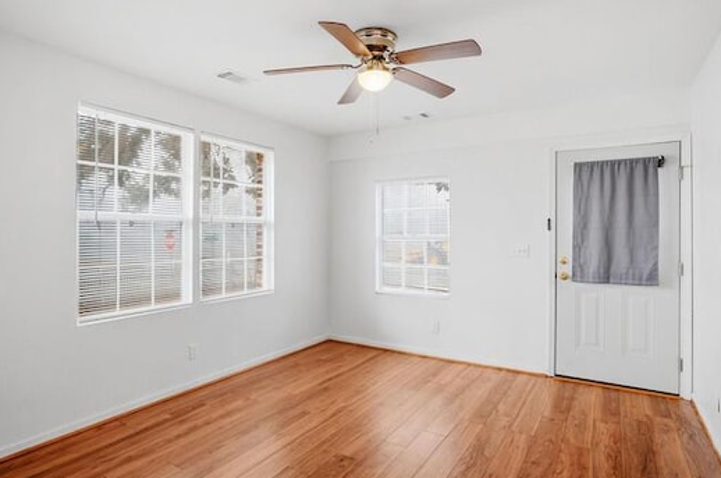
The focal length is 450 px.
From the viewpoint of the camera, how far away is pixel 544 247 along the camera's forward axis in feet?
13.9

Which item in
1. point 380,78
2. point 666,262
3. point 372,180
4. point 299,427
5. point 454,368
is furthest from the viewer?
point 372,180

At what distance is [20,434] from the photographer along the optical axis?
280 centimetres

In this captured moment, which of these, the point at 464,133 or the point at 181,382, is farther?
the point at 464,133

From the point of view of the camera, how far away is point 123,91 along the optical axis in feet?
11.0

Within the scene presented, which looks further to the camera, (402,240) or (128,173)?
(402,240)

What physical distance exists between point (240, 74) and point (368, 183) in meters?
2.25

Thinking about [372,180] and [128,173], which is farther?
[372,180]

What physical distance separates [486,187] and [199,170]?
9.06 ft

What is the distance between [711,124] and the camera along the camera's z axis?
2916 millimetres

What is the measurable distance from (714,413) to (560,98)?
2.64 metres

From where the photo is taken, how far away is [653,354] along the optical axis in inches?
150

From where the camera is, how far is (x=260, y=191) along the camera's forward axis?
15.5ft

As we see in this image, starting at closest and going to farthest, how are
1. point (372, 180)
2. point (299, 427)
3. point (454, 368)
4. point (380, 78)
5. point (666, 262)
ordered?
point (380, 78)
point (299, 427)
point (666, 262)
point (454, 368)
point (372, 180)

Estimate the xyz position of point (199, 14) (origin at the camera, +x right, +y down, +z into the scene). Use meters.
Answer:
(-0.90, -1.25, 2.51)

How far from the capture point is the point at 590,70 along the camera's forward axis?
330 cm

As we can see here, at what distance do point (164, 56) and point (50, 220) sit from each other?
1321 mm

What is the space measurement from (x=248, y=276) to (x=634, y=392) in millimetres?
3663

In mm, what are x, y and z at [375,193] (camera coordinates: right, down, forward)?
(171, -538, 5286)

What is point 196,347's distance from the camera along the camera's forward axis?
12.9 ft

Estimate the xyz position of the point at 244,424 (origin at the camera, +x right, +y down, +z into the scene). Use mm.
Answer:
(-819, 1304, 3185)

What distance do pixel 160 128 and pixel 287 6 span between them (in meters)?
1.81

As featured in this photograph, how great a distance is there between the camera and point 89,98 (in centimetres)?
314
